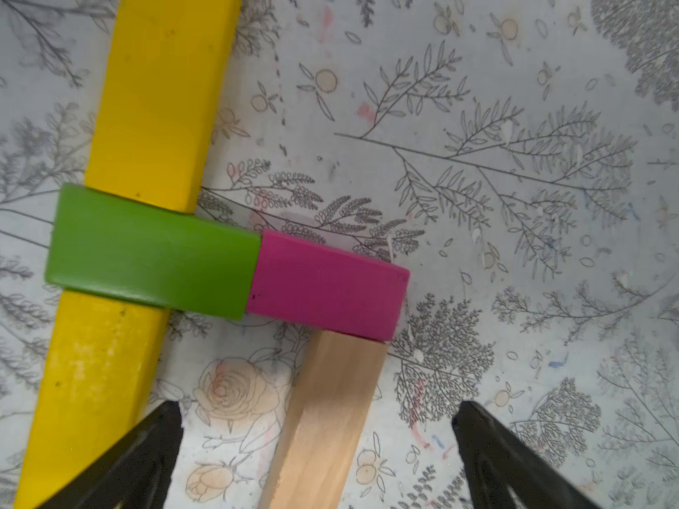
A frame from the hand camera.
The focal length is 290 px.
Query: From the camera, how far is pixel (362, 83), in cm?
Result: 11.6
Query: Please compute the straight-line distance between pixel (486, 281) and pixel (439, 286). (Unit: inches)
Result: 1.1
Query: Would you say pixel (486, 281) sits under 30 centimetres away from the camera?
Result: Yes
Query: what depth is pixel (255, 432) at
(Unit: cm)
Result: 12.2
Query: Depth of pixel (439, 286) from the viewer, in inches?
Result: 5.5
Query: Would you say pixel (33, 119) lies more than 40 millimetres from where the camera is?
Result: Yes
